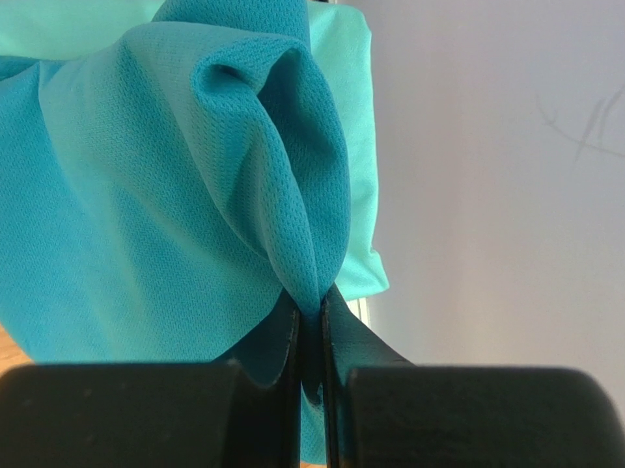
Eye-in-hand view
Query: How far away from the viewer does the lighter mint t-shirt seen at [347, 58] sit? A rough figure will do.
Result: 26 centimeters
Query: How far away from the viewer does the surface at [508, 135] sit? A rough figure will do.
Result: 33 centimeters
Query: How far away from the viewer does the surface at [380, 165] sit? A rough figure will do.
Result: 44 centimeters
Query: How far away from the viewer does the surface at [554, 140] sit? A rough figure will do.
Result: 30 centimeters
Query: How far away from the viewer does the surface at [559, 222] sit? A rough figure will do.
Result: 31 centimeters
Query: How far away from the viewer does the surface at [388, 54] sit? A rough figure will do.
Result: 40 centimeters
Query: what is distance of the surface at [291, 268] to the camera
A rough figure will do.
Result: 11 centimeters
